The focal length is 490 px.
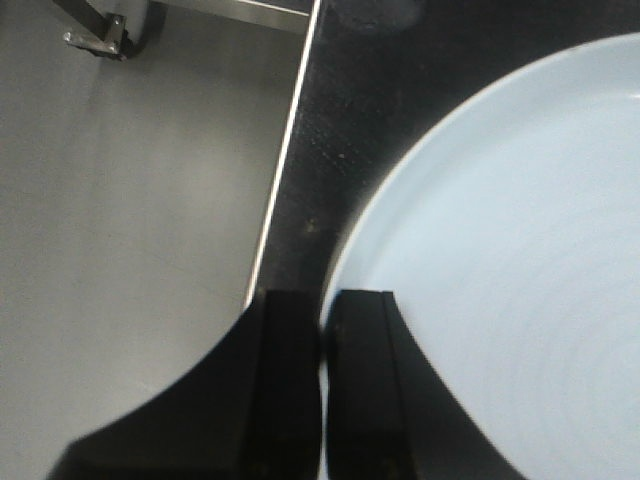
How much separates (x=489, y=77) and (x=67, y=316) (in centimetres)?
98.6

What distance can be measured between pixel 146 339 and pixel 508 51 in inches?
36.38

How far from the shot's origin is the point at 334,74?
0.468ft

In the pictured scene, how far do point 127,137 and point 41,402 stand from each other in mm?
526

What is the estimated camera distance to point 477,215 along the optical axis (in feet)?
0.474

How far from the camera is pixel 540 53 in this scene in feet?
0.463

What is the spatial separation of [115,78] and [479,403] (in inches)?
39.40

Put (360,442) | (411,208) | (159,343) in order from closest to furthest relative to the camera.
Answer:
(360,442) → (411,208) → (159,343)

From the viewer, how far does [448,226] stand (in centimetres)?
14.4

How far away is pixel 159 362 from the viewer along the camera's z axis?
0.941 metres

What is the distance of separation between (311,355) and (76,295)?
97.5 cm

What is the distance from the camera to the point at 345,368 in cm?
9.1

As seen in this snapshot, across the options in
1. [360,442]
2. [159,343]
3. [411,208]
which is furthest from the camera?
[159,343]

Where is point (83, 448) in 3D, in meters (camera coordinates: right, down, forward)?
(-0.027, 0.028, 0.061)

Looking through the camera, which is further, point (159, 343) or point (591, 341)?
point (159, 343)

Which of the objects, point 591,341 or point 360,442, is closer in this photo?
point 360,442

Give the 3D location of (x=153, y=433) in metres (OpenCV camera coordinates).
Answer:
(-0.021, 0.029, 0.067)

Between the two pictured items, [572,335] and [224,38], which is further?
[224,38]

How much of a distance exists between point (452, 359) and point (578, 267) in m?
0.046

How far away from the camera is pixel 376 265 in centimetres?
13.6

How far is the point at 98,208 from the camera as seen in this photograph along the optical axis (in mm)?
969

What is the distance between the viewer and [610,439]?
5.70 inches

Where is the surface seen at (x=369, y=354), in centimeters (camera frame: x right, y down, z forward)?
(1.1, 2.6, 9.6)
